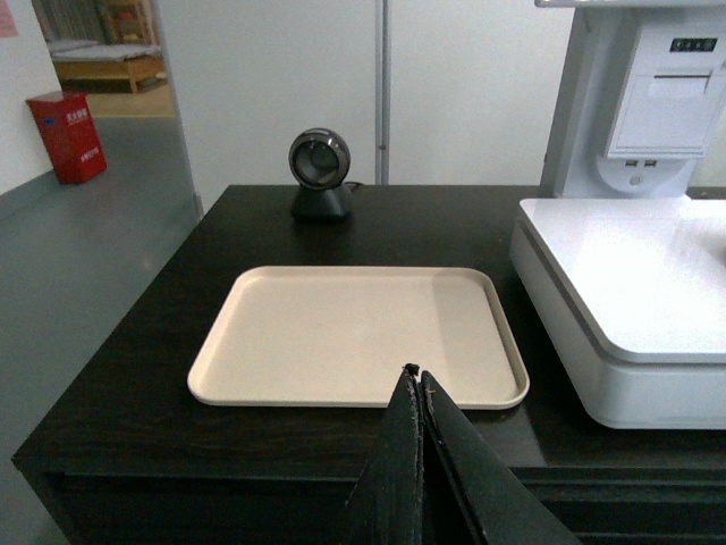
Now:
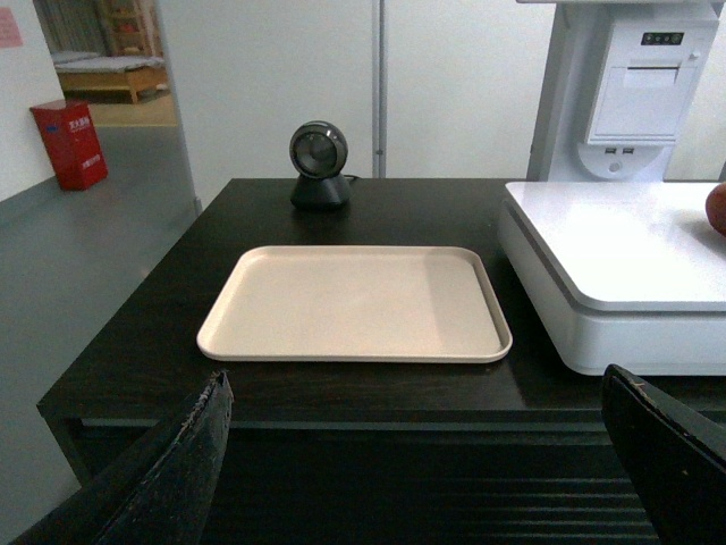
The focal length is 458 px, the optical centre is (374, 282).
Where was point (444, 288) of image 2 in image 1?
[453, 317]
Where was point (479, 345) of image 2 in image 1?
[493, 388]
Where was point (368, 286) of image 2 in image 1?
[372, 314]
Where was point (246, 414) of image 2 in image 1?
[241, 470]
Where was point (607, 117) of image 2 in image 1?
[630, 129]
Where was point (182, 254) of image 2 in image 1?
[175, 274]
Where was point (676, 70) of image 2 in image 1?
[707, 79]
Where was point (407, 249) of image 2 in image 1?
[414, 270]
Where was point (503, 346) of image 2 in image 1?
[519, 390]
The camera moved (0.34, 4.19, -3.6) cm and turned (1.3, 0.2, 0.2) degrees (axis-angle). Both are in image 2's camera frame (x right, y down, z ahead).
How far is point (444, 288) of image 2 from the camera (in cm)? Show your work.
Same point in image 1: (453, 317)
Lens distortion: small
With the camera's turn undone = (453, 317) rotated by (-1.3, -0.2, -0.2) degrees = (452, 327)
Shift in y = 327 - 288 = 39 px
Pixels from centre = 327 - 282 = 45 px
Depth = (focal length · move down - pixels from centre · move ahead) / shift = (458 · 4.19 - 45 · (-3.6)) / 39 = (1919.02 - (-162)) / 39 = 2081.02 / 39 = 53.4 cm
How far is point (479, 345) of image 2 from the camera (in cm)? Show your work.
Same point in image 1: (493, 388)
Lens distortion: small
With the camera's turn undone = (493, 388) rotated by (-1.3, -0.2, -0.2) degrees = (492, 398)
Shift in y = 398 - 345 = 53 px
Pixels from centre = 398 - 282 = 116 px
Depth = (focal length · move down - pixels from centre · move ahead) / shift = (458 · 4.19 - 116 · (-3.6)) / 53 = (1919.02 - (-417.6)) / 53 = 2336.62 / 53 = 44.1 cm
